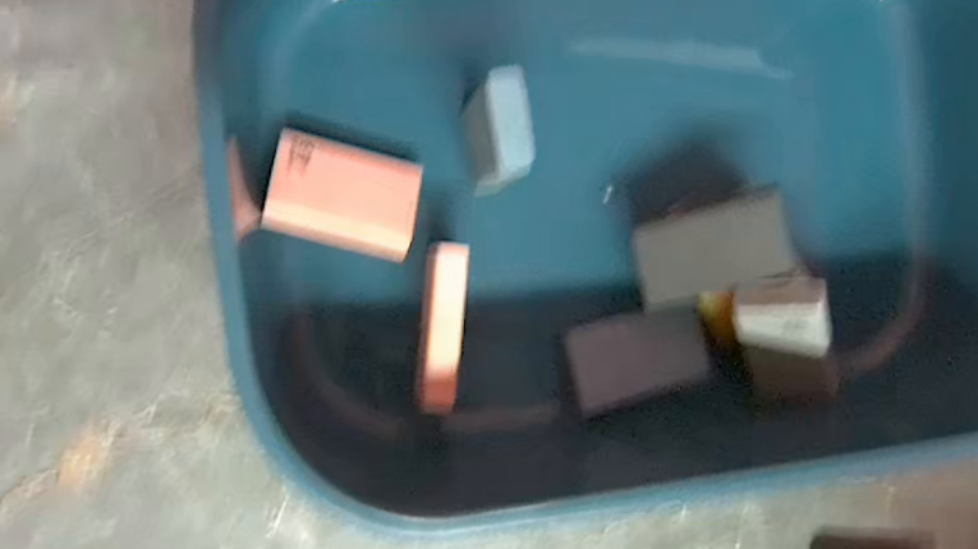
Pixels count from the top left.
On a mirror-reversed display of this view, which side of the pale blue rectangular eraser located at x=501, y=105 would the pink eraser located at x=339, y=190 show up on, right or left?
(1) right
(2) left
1

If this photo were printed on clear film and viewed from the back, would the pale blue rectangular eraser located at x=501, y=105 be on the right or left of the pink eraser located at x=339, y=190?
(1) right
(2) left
2

